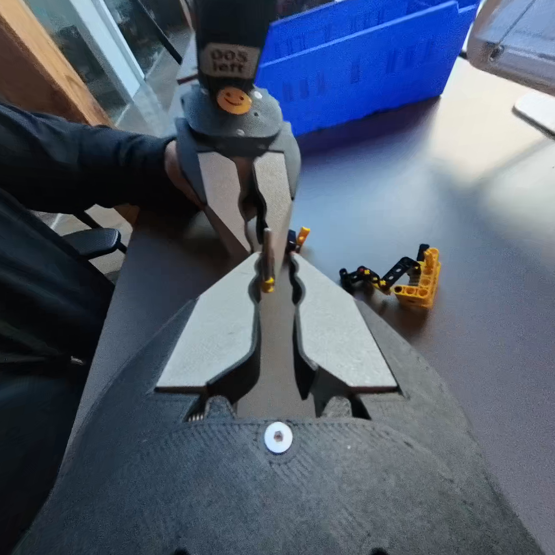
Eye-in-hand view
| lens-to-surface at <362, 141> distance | 33.5 centimetres |
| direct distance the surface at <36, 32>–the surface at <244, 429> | 123.4 centimetres |
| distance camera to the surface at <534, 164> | 24.2 centimetres |
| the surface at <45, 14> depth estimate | 296.2 centimetres |
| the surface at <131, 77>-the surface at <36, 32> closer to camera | The surface at <36, 32> |
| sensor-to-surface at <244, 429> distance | 5.1 centimetres |
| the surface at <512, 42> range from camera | 22.8 centimetres |
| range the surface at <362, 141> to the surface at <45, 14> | 512.6 centimetres |
